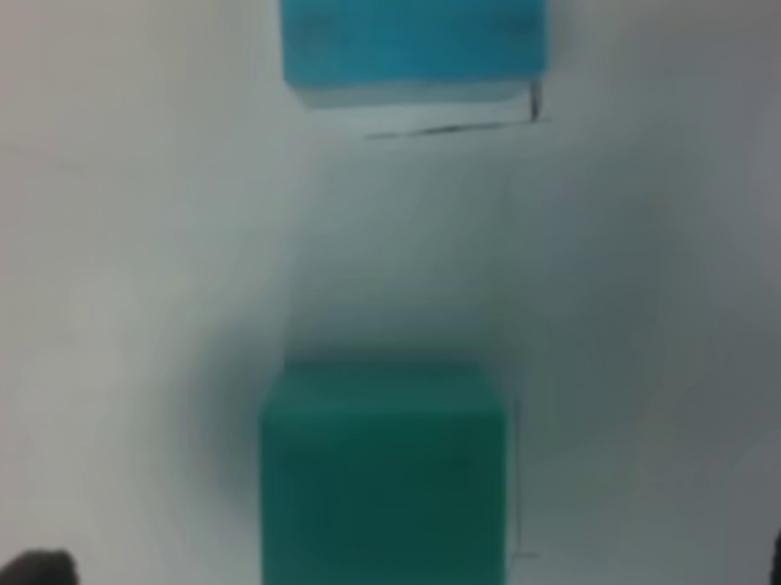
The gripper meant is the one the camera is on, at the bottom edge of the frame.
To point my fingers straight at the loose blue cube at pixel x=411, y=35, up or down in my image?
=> Going by the hand-eye camera, the hand must shift toward the loose blue cube at pixel x=411, y=35 up.
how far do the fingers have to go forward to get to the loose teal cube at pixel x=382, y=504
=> Along the gripper's pointing direction, the loose teal cube at pixel x=382, y=504 lies ahead of the fingertips by 2.7 centimetres.
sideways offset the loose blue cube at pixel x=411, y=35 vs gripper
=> The left/right displacement of the loose blue cube at pixel x=411, y=35 relative to the tool tip is 0.3 centimetres right.
